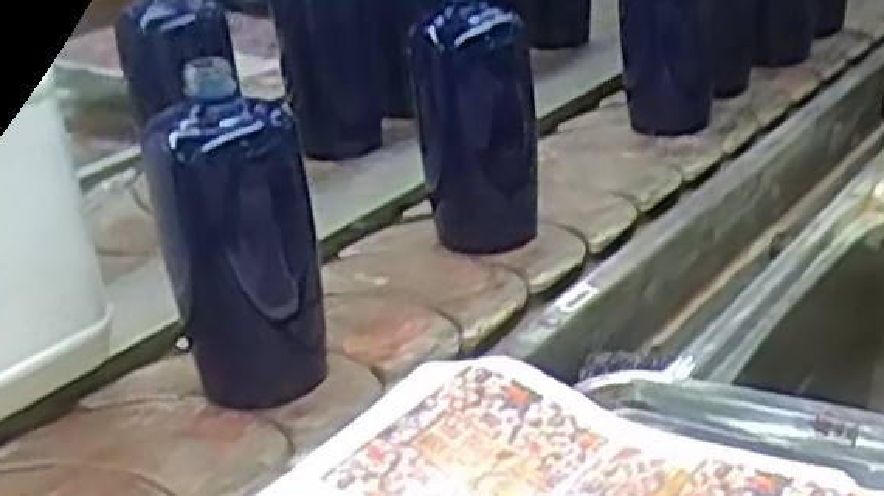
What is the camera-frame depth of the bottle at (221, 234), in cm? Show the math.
Edge pixels: (203, 58), (273, 407)
True size across the line of sight ≈ 20.3 cm
Size in pixels = √((273 − 203)² + (407 − 58)²) = 356 px
Focal length ≈ 1210 px
Distance from the camera = focal length × true size ÷ size in pixels = 1210 × 20.3 ÷ 356 = 69.0 cm
